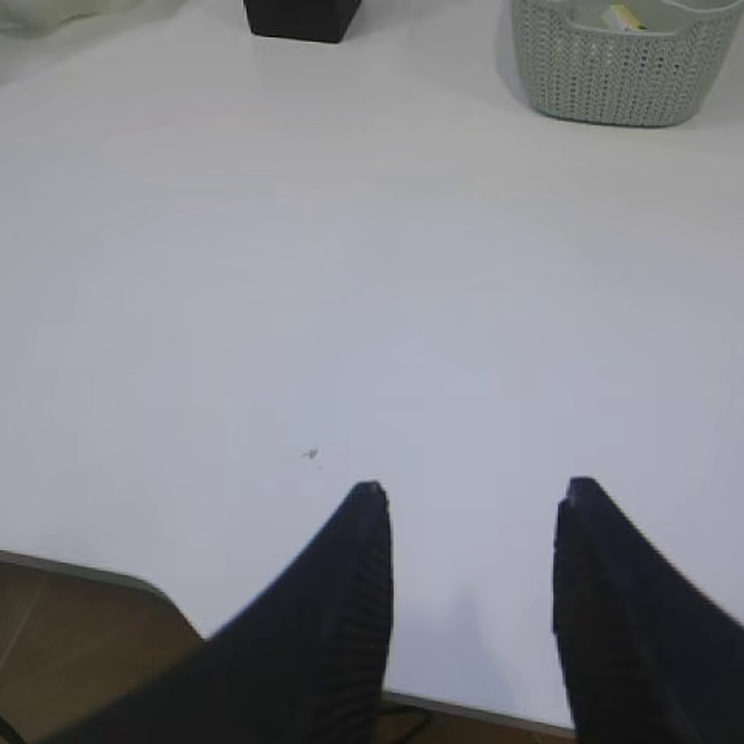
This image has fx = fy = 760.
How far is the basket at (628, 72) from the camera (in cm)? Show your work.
Physical size ≈ 13.4 cm
Edges: (516, 64), (723, 64)
Size in the image = 723 - 516 = 207 px
Distance = focal length * physical size / size in the image = 760 * 13.4 / 207 = 49.2 cm
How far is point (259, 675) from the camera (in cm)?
7.0
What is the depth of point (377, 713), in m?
0.11
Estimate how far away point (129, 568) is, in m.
0.34
